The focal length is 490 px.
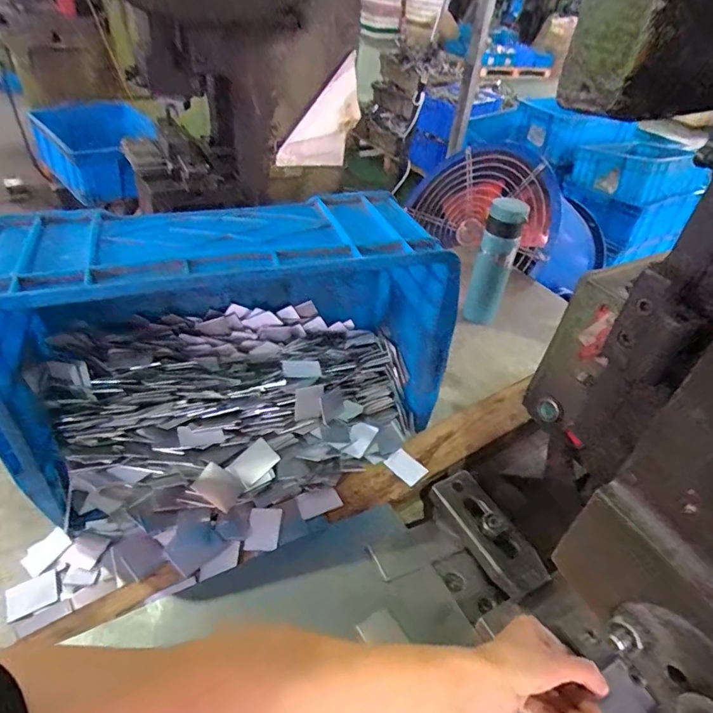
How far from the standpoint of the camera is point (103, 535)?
535 mm

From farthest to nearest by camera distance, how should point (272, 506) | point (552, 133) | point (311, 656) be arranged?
point (552, 133) → point (272, 506) → point (311, 656)

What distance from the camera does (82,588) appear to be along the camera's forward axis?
1.627ft

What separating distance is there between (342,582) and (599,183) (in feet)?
6.015

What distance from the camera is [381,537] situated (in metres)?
0.520

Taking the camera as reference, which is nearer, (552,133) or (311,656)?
(311,656)

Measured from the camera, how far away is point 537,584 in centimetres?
46.0

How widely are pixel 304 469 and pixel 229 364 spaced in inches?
6.77

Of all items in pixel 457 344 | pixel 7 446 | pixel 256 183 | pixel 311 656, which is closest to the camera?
pixel 311 656

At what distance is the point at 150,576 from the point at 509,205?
2.368 feet

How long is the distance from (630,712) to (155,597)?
1.341 ft

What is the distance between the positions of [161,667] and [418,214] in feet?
4.060

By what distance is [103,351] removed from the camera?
1.865 ft

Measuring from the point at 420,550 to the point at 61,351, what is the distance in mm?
445

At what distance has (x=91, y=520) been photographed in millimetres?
554

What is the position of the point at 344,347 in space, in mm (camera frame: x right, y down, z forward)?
(-17, -12, 678)

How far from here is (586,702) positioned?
35.8 centimetres

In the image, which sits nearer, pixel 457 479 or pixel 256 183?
pixel 457 479

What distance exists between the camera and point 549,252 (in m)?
1.084

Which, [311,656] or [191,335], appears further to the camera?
[191,335]

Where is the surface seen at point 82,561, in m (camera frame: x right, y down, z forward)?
(-0.288, 0.215, 0.515)

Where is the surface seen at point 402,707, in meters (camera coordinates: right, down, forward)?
(0.030, 0.227, 0.316)

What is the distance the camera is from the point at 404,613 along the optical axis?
0.466 meters
